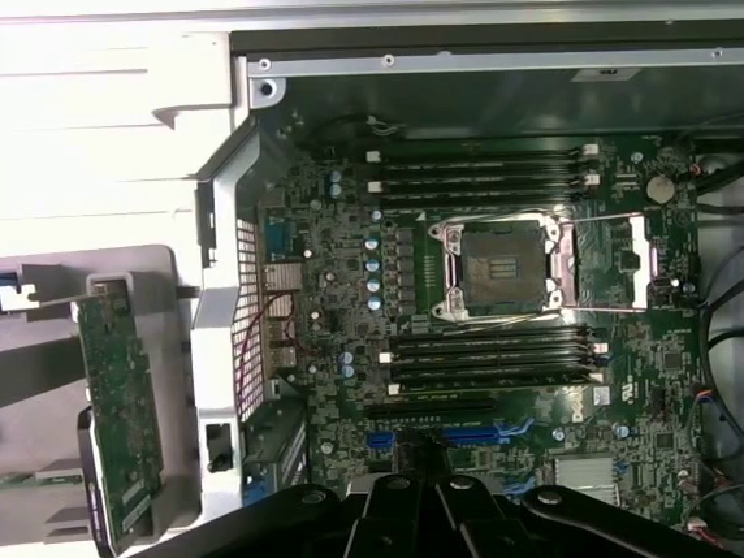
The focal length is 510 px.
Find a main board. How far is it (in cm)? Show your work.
Position in the image: (492, 294)
Edges: (476, 139), (484, 473)
Span in pixels = sqrt((484 - 476)**2 + (473 - 139)**2) = 334 px
Actual span ~ 23.6 cm
Distance = focal length * actual span / span in pixels = 510 * 23.6 / 334 = 36.0 cm
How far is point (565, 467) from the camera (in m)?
0.362
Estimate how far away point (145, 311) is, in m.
0.341
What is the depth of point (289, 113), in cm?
27.0
